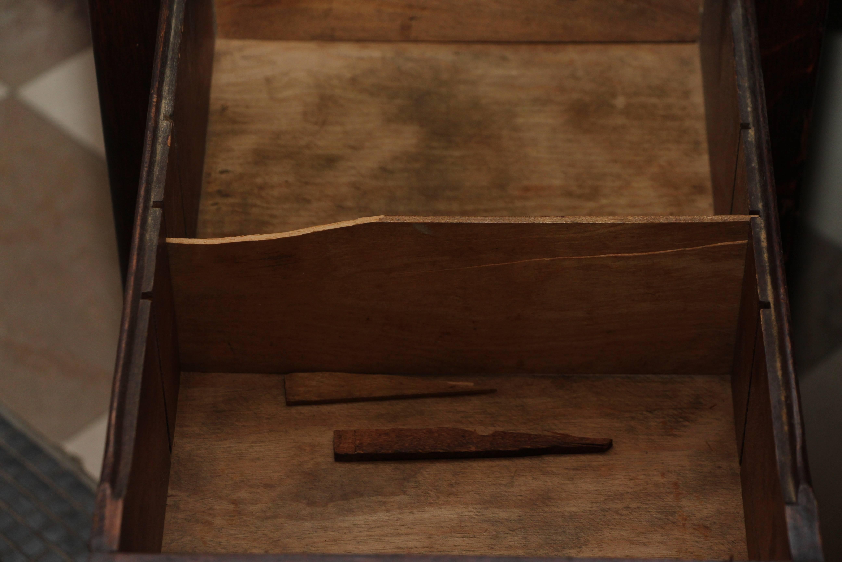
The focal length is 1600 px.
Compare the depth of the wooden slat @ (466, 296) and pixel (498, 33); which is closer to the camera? The wooden slat @ (466, 296).
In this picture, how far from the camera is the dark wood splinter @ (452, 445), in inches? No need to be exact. 33 inches.
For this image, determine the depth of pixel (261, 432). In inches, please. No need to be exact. 34 inches.
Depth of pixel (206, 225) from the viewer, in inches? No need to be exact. 37 inches.
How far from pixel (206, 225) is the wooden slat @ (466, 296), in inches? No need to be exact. 7 inches.
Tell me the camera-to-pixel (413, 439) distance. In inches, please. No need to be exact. 33 inches.
